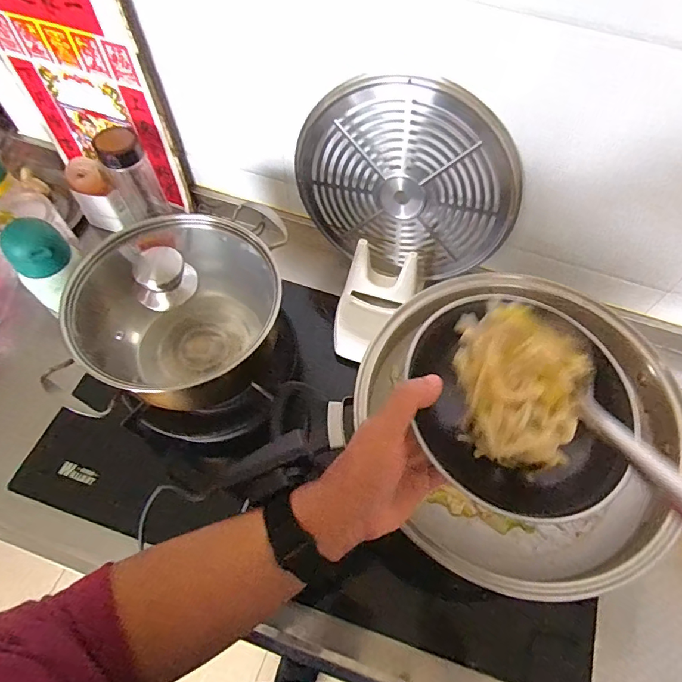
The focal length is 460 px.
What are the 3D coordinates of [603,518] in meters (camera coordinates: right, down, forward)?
(0.293, 0.198, 0.498)

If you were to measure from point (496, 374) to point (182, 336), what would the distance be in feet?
1.498

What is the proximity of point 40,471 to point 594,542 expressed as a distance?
0.691 metres

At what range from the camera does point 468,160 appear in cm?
58.5

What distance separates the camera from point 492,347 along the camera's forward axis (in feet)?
1.144

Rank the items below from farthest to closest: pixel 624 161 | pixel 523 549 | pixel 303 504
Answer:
pixel 624 161, pixel 523 549, pixel 303 504

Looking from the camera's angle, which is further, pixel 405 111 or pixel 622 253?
pixel 622 253

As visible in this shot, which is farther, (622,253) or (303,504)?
(622,253)

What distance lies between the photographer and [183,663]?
319 millimetres

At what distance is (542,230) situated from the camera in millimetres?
640

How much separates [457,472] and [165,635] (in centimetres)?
25.2

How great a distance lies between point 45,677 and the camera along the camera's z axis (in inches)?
10.61

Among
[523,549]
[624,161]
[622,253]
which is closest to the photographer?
[523,549]

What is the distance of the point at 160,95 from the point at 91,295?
13.10 inches

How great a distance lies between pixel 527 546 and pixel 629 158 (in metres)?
0.468

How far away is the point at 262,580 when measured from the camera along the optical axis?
1.026 feet

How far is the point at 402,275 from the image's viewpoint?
2.252 feet

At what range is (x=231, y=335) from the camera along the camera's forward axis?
2.074 feet

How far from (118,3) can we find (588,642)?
3.133ft

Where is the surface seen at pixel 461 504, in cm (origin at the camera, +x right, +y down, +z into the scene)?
(14.0, 18.8, 52.3)

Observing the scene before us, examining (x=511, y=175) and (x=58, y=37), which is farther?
(x=58, y=37)

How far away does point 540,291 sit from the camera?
0.555m

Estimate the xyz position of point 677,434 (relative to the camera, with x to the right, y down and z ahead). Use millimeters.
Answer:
(357, 100, 470)
